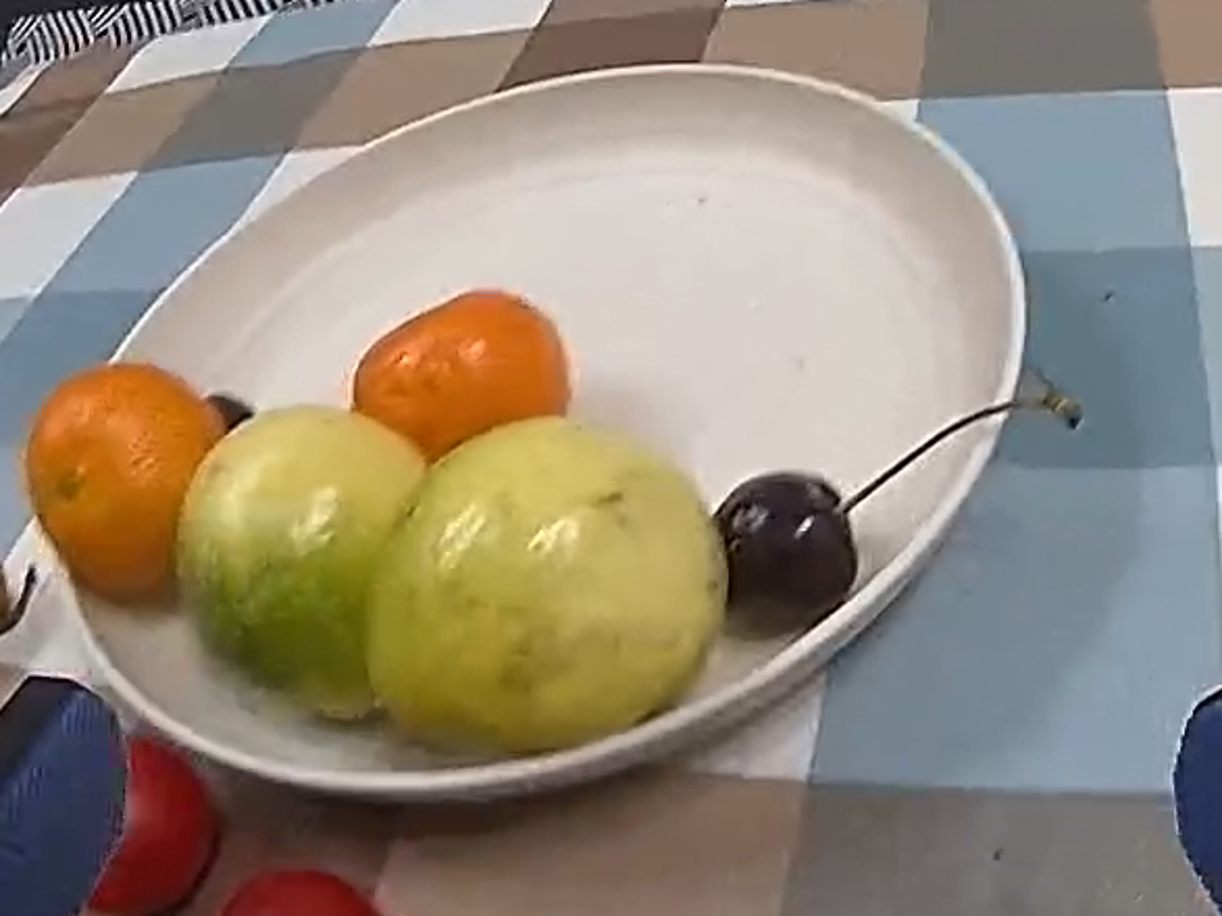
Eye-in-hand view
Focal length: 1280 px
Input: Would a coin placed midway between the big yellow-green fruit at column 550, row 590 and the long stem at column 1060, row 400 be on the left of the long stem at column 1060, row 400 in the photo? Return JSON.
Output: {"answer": "yes"}
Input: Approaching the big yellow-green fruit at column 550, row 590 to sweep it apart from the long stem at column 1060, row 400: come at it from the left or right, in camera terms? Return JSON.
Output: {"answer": "right"}
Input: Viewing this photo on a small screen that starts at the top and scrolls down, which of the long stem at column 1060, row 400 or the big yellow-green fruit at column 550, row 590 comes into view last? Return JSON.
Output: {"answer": "the big yellow-green fruit"}
